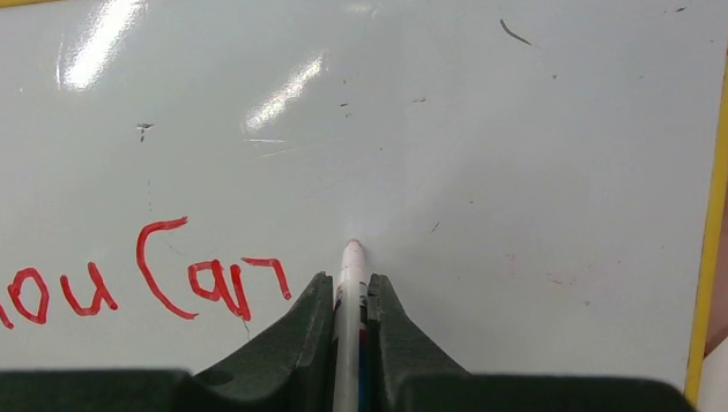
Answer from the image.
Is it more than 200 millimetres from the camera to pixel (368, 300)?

no

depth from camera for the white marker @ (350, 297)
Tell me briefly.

I'd say 141 millimetres.

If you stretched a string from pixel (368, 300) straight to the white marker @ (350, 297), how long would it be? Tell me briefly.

13 millimetres or so.

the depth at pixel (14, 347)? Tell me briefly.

Its depth is about 205 millimetres.

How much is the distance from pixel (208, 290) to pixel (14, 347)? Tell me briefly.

Just about 87 millimetres.

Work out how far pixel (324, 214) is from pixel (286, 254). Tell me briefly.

Around 23 millimetres.

